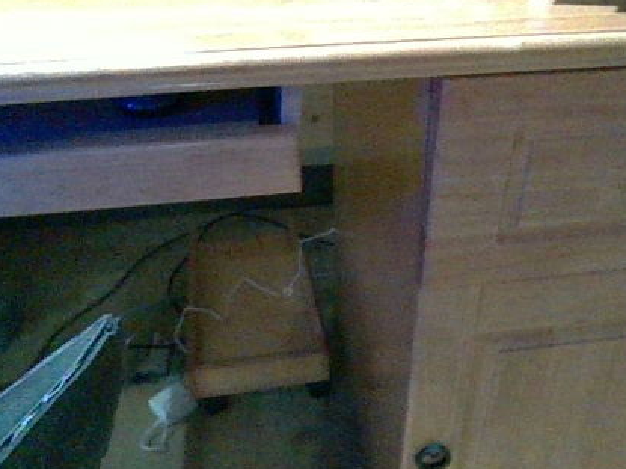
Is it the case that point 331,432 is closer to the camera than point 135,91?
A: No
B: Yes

A: No

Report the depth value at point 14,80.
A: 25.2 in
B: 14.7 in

B: 14.7 in

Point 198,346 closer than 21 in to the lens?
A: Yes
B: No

B: No

